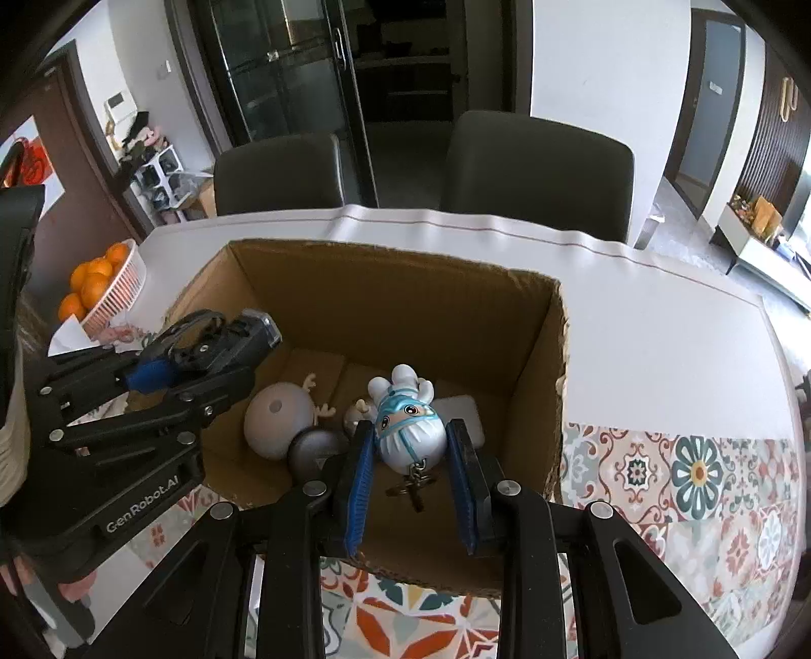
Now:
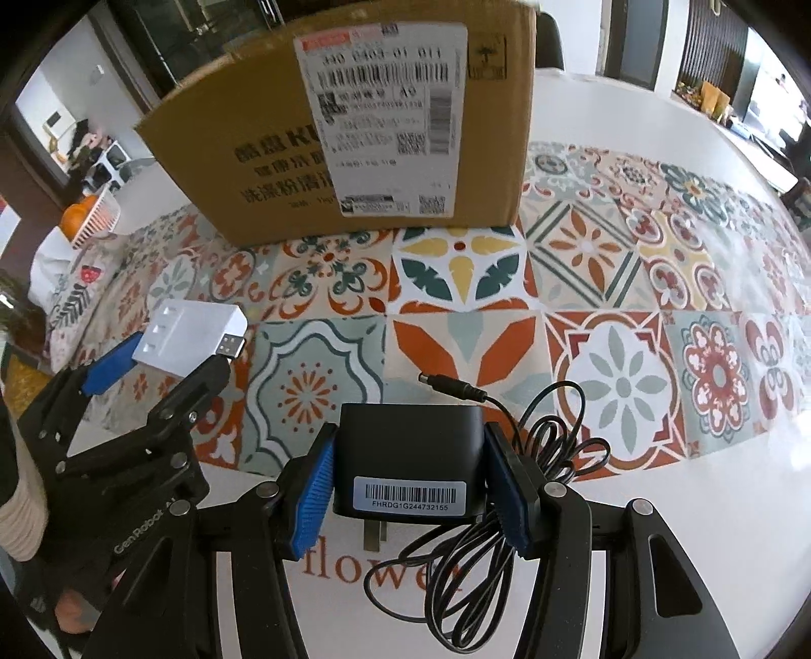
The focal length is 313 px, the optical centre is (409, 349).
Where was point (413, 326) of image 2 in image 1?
[369, 614]
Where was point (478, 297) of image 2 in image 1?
[421, 608]
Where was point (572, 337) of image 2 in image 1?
[478, 646]
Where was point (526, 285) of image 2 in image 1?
[462, 607]
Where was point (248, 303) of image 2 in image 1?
hidden
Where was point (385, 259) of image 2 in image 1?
hidden
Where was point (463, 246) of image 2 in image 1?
hidden
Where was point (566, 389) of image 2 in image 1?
out of view
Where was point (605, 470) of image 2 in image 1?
out of view
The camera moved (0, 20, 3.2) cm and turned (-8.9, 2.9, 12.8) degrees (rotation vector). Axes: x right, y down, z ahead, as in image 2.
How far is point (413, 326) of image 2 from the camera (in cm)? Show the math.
In image 1: (369, 614)
Lens distortion: too large to triangulate
Estimated depth ≈ 18.2 cm
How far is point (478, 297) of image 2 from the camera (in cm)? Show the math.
In image 1: (421, 608)
Lens distortion: too large to triangulate
Estimated depth ≈ 18.3 cm
